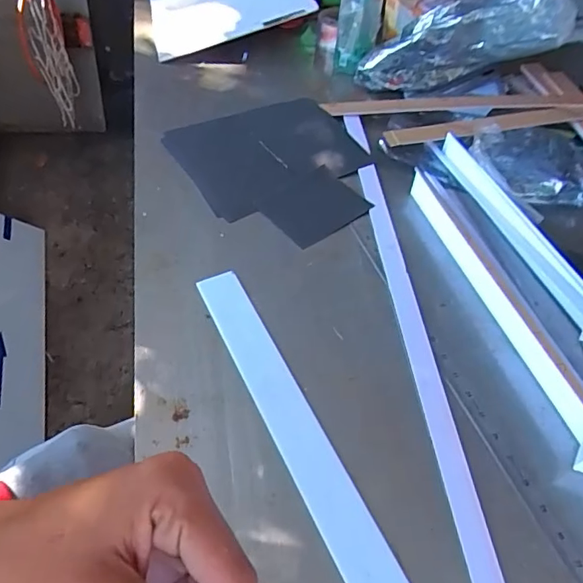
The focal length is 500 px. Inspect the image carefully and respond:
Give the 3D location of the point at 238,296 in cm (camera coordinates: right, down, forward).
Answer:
(-6.8, 0.6, 64.0)

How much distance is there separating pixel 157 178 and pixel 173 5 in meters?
0.598

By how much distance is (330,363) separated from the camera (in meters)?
0.597

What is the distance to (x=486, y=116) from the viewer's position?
0.893 meters

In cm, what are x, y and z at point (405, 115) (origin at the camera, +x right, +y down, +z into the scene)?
(20.0, -30.8, 87.5)

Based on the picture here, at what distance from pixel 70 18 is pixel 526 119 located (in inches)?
75.85

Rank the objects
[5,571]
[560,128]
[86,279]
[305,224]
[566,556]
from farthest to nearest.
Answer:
[86,279] > [560,128] > [305,224] > [566,556] > [5,571]

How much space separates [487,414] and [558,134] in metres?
0.564

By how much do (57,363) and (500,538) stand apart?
50.96 inches

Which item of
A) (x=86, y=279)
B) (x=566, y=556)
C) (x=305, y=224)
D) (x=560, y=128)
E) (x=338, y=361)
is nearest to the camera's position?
(x=566, y=556)

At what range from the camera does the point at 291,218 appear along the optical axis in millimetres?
750

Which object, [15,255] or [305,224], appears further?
[15,255]

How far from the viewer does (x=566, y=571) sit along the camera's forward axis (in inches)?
18.34

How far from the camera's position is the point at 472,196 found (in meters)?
0.772

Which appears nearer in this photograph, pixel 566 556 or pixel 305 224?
pixel 566 556

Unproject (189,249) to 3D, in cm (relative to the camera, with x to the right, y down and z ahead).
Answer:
(-14.1, -5.8, 69.1)

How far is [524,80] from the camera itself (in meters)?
0.982

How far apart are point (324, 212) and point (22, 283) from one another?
4.702ft

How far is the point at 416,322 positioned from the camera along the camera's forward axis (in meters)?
0.623

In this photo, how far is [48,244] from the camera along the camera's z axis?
177.9 cm

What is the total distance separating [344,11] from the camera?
0.936 meters

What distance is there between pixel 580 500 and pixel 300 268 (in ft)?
1.313

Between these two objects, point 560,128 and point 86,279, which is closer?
point 560,128
